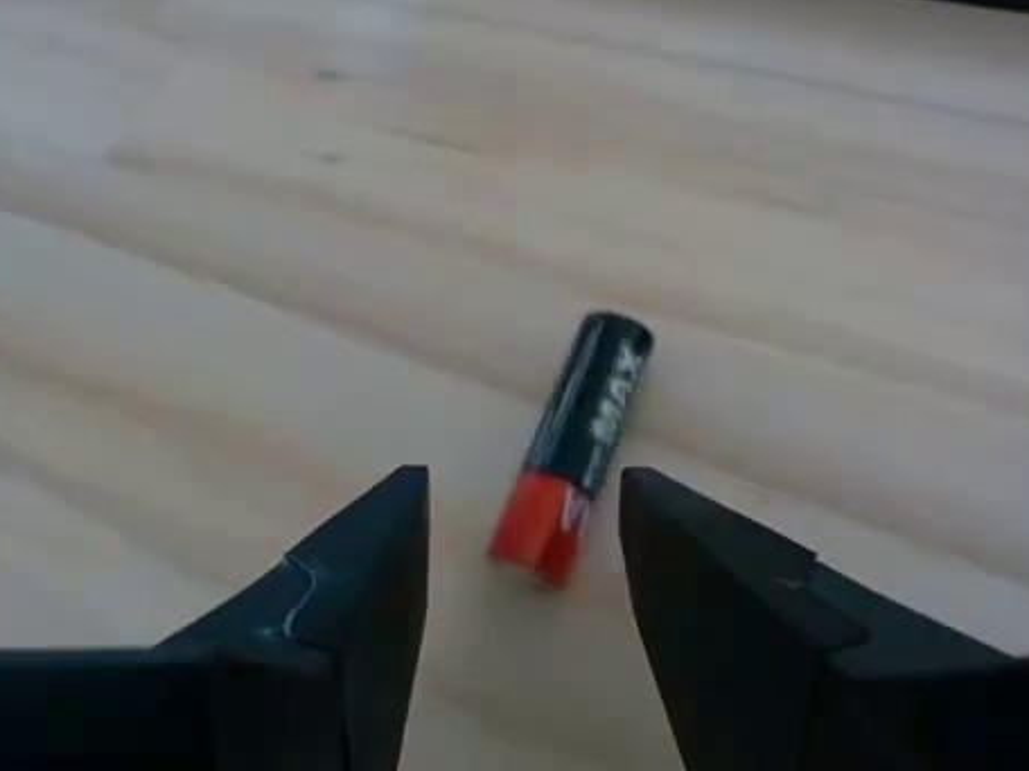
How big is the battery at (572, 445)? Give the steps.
Real span ≈ 4.9 cm
Edges: (525, 569), (622, 316)
Span in the image = √((622 − 525)² + (569 − 316)²) = 271 px
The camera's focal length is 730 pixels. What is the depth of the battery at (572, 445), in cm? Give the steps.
Distance from the camera = focal length × real span / span in the image = 730 × 4.9 / 271 = 13.2 cm
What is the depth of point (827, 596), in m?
0.065
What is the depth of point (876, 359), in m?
0.137
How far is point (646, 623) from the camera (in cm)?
9.2
